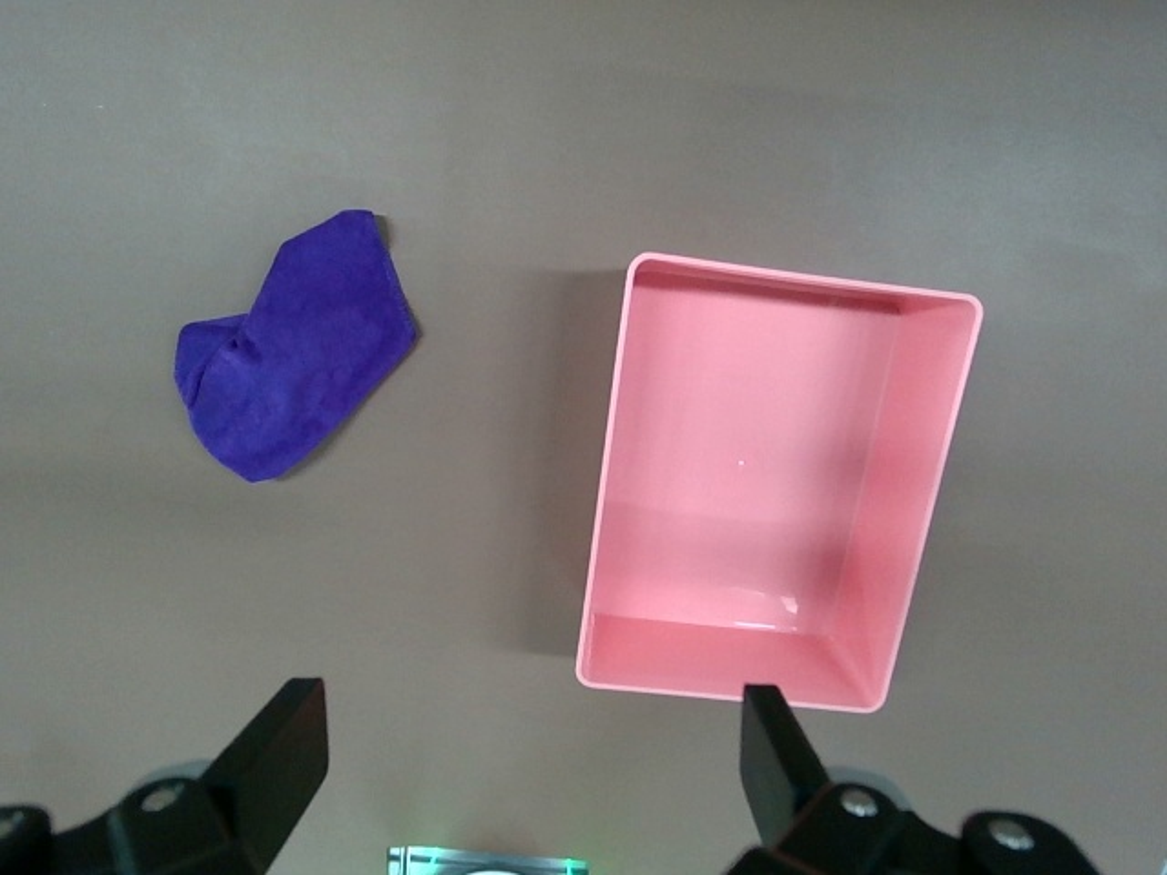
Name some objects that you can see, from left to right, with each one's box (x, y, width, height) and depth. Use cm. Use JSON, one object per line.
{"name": "blue cloth", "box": [175, 210, 243, 271], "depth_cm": 54.5}
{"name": "pink plastic bin", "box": [576, 253, 405, 458], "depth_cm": 59.2}

